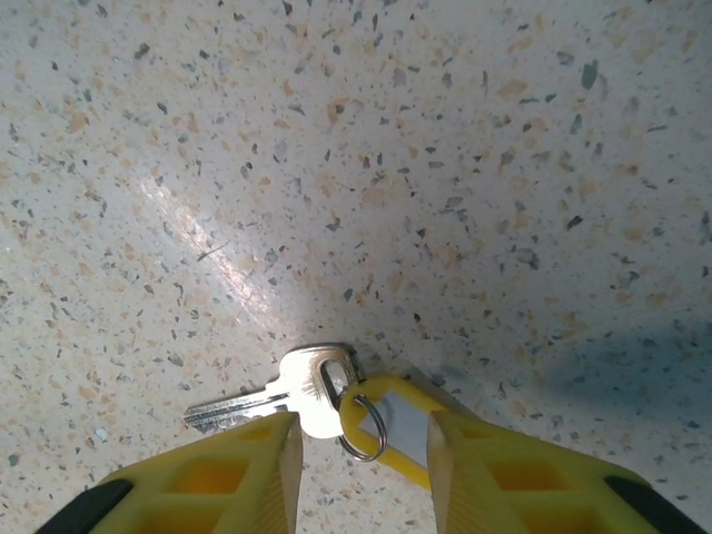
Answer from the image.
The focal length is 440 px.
Has the spot at (436, 197) got more than 5.8 cm of space between it and the camera?
yes
How far is it from the spot at (320, 462) over to the spot at (436, 197) (cm)?
7.8 cm
Please verify whether the lens is less than 6 cm from the spot at (320, 462).
no
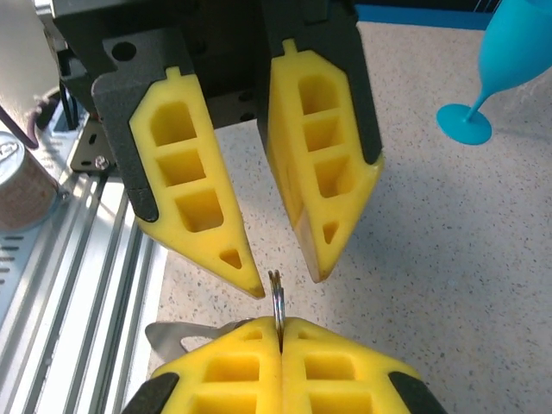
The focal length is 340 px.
Has the spot at (227, 28) got more than 20 cm of space between it and the camera?
no
How far is it from the spot at (442, 72) over to the spot at (272, 349) (cm)?
56.0 cm
Please verify whether the lens is less than 20 cm from the spot at (258, 144).
no
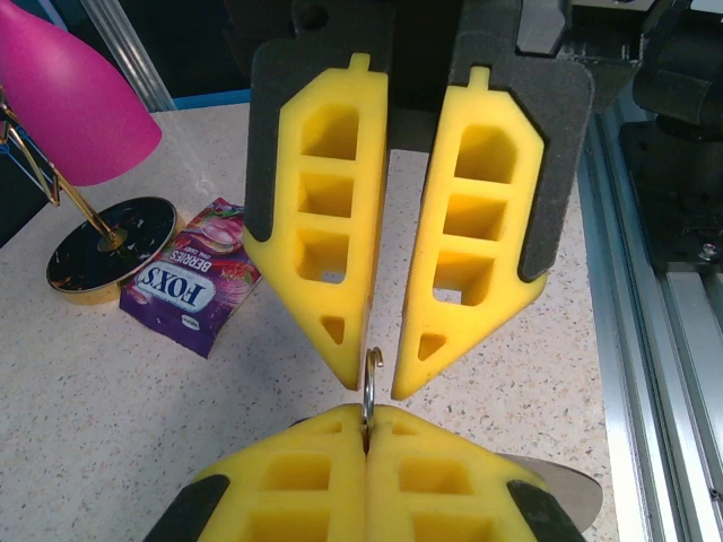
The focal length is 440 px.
Has the spot at (24, 243) got more than 40 cm of space between it and the camera?
yes
How far is it from the spot at (708, 410) over to the spot at (534, 123) (cm)?
28.1 cm
Please verify whether the lens is less than 5 cm from the spot at (534, 123).
no
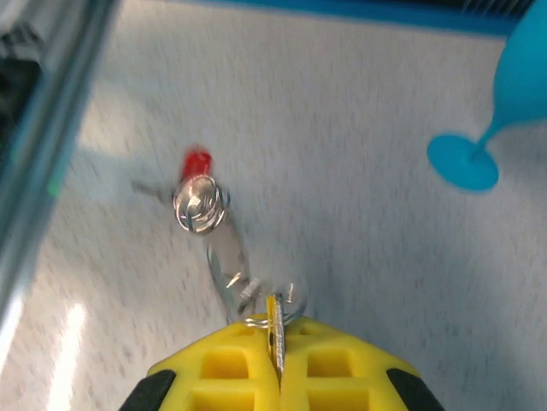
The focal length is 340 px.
Has the spot at (493, 194) got more than 50 cm of space between it and the camera?
no
How far is it from the spot at (111, 200) over to the spot at (518, 263) (cm)?
33.9 cm
Please verify whether the lens is less than 10 cm from the spot at (111, 200).
no
